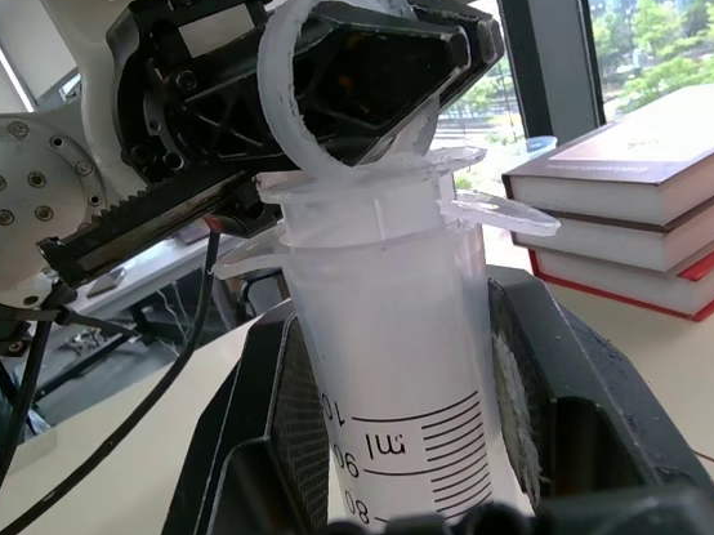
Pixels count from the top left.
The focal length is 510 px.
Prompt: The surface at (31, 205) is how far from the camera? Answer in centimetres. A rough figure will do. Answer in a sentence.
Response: The surface at (31, 205) lies at roughly 18 centimetres from the camera.

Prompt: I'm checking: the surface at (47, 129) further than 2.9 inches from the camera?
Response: Yes

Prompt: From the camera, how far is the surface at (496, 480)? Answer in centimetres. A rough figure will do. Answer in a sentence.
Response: The surface at (496, 480) sits 9 centimetres from the camera.

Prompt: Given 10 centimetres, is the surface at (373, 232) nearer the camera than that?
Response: Yes

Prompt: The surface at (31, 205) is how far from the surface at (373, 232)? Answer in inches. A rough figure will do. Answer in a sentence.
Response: Going straight from the surface at (373, 232) to the surface at (31, 205) covers 6 inches.

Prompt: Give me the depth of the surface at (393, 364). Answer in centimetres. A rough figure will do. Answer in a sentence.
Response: From where the picture was taken, the surface at (393, 364) is about 8 centimetres away.

